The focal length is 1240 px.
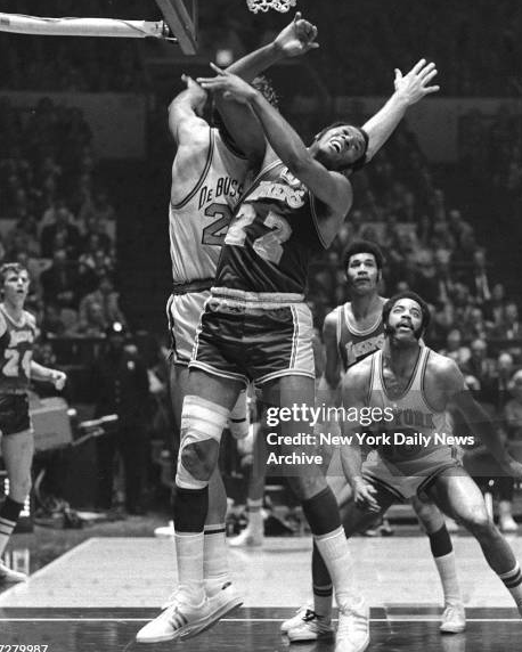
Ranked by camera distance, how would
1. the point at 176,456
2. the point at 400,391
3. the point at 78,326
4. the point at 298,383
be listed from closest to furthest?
the point at 298,383 < the point at 400,391 < the point at 176,456 < the point at 78,326

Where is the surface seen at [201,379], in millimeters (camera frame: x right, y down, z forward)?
(-260, 230, 5400)

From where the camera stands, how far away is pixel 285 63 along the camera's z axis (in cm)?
1935

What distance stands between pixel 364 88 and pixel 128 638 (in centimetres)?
1467

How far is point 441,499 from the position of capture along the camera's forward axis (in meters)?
6.19

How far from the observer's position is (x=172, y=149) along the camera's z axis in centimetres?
1860

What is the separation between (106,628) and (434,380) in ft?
6.89

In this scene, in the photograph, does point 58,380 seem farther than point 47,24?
Yes

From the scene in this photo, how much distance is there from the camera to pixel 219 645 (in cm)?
583

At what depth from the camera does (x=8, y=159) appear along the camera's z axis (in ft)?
57.6

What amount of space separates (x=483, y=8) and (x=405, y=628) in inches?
624

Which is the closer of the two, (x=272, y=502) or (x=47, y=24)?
(x=47, y=24)

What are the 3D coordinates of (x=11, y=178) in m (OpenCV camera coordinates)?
(-3.47, -2.06, 17.29)

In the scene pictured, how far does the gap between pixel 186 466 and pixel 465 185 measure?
48.8 feet

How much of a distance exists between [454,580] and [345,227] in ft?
35.2

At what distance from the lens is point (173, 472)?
12.3 m

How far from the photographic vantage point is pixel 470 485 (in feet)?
20.1

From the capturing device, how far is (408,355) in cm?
637

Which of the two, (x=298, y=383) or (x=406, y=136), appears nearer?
(x=298, y=383)

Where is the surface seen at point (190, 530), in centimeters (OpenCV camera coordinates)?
(-30, 87, 529)

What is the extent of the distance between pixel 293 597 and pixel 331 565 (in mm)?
2228

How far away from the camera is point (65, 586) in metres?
7.97

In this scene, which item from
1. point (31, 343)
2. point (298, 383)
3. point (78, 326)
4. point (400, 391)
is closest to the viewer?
point (298, 383)
